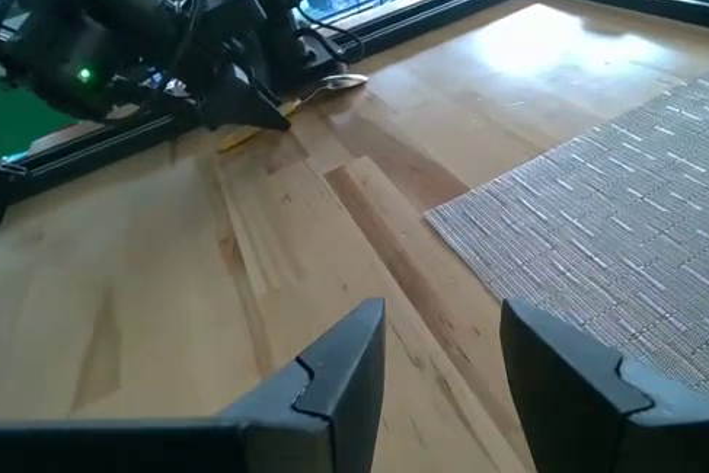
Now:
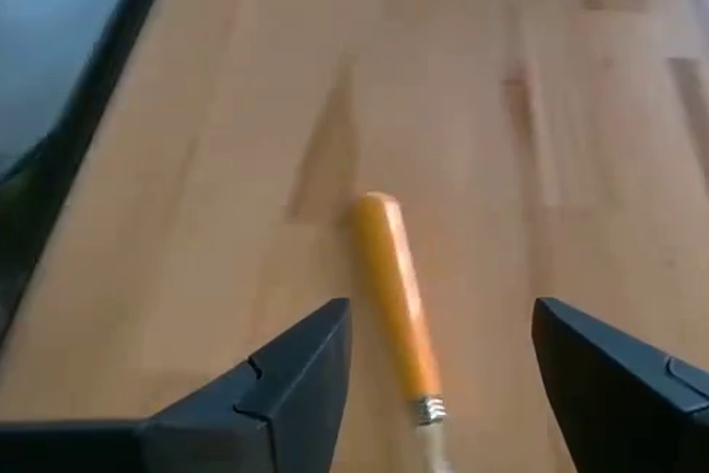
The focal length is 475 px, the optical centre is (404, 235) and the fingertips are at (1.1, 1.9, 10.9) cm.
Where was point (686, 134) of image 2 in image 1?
[343, 209]
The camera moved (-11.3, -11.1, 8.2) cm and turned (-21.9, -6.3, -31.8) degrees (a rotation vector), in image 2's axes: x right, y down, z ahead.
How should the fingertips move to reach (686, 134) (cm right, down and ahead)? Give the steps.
Match in image 1: (343, 209)
Lens distortion: small
With the camera's turn undone = (343, 209) rotated by (21.9, 6.3, 31.8) degrees = (468, 6)
Shift in x = 468 - 686 = -218 px
Pixels from centre = 468 - 404 = 64 px
Depth = (focal length * move right - pixels from centre * move ahead) / shift = (475 * (-11.3) - 64 * 8.2) / (-218) = (-5367.5 - 524.8) / (-218) = -5892.3 / (-218) = 27.0 cm
Right of the camera = (x - centre x) * depth / focal length = (686 - 404) * 27.0 / 475 = 16.0 cm
Down from the camera = (y - centre y) * depth / focal length = (134 - 235) * 27.0 / 475 = -5.7 cm
From the fingertips = (right, down, depth) - fingertips = (16.0, -5.7, 27.0) - (1.1, 1.9, 10.9) = (14.9, -7.6, 16.1) cm
Would the fingertips close on that exact spot? no
